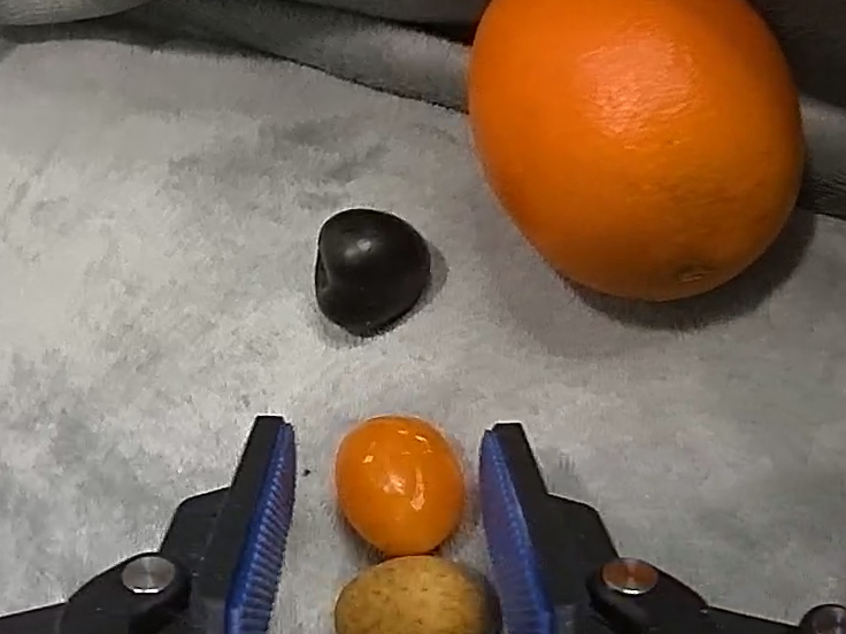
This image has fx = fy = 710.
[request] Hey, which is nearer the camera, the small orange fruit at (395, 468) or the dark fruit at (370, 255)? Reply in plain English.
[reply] Between the small orange fruit at (395, 468) and the dark fruit at (370, 255), the lens is nearest to the small orange fruit.
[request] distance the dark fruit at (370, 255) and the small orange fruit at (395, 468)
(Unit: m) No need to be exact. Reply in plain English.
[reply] The distance separating the dark fruit at (370, 255) and the small orange fruit at (395, 468) is roughly 0.05 m.
